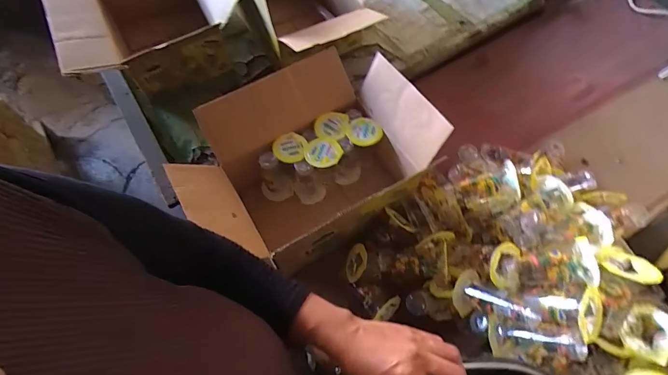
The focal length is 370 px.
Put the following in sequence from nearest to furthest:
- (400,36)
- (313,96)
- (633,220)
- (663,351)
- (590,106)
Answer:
(663,351) → (633,220) → (313,96) → (590,106) → (400,36)

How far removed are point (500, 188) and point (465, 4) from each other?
72.6cm

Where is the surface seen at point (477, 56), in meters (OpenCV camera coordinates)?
(0.390, -0.356, 1.009)

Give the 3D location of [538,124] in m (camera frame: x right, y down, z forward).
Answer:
(0.518, -0.160, 0.940)

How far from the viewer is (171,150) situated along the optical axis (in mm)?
883

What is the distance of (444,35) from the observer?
1.030 m

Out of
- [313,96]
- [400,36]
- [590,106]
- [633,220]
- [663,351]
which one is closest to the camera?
[663,351]

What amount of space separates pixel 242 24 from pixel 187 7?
175mm

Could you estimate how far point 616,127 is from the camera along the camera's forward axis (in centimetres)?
91.7

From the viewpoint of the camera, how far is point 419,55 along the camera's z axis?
3.280ft

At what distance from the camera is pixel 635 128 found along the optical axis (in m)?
0.910

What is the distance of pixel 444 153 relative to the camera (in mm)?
976

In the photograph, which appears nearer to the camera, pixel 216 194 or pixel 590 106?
pixel 216 194

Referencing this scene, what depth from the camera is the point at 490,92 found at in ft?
3.176

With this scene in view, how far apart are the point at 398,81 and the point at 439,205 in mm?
270

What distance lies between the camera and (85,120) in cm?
185.3

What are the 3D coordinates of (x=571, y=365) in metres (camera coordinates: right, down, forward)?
(0.371, 0.278, 0.580)

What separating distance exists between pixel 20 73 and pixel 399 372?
7.707 ft

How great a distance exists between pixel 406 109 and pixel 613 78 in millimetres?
663

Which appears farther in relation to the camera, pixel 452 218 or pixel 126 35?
pixel 126 35

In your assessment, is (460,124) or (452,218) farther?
(460,124)

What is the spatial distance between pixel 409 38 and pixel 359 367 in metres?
0.950

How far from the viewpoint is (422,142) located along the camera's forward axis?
2.388ft
